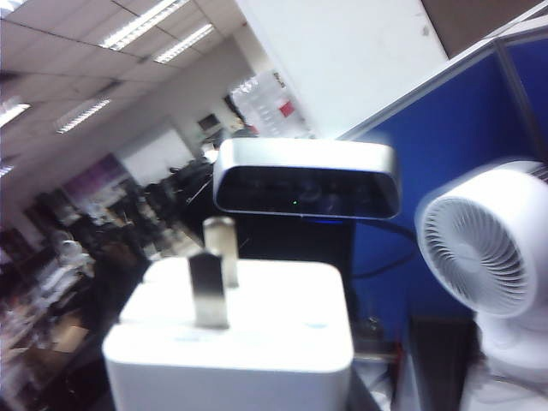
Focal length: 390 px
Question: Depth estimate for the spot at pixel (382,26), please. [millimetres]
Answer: 2075 millimetres

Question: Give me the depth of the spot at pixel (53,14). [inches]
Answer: 135.8 inches

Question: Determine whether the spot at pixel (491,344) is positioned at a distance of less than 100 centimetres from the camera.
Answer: Yes

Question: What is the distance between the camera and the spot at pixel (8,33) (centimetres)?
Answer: 330.2 centimetres

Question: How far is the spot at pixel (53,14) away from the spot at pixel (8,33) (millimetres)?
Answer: 405 millimetres

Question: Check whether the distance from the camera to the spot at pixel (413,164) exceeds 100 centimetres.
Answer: No

